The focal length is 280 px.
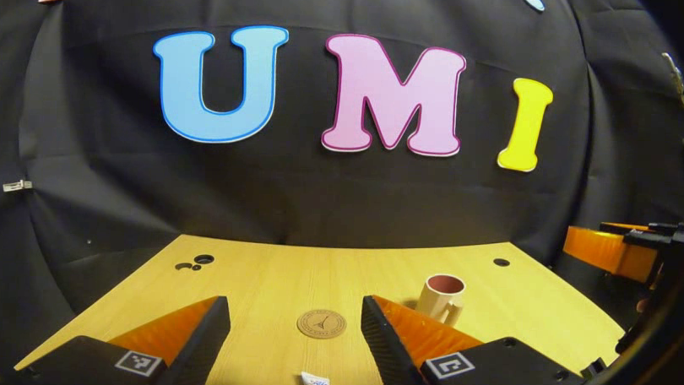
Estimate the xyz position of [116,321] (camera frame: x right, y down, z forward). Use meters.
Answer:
(-0.382, 0.271, 0.299)

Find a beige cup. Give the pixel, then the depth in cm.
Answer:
[441, 296], 41.6 cm

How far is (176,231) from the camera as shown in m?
0.644

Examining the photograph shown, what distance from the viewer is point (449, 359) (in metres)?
0.071

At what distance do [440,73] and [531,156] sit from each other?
38.8 cm

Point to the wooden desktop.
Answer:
(266, 275)

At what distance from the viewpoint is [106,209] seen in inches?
20.14

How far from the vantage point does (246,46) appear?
0.482 meters

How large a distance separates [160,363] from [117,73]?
0.738 m

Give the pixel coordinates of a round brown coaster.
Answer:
[323,323]

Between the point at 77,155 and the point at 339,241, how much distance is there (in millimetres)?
769

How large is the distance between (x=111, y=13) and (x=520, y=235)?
4.827 feet

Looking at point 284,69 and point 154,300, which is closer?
point 154,300

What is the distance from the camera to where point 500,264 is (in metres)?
0.681

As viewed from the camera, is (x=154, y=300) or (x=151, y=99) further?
(x=151, y=99)

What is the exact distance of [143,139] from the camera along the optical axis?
51.6 cm

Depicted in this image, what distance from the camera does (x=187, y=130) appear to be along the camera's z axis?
1.722ft

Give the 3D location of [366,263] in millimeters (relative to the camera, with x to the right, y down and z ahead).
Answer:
(67, 204, 663)

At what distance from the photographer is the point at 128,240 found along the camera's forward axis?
0.566 metres
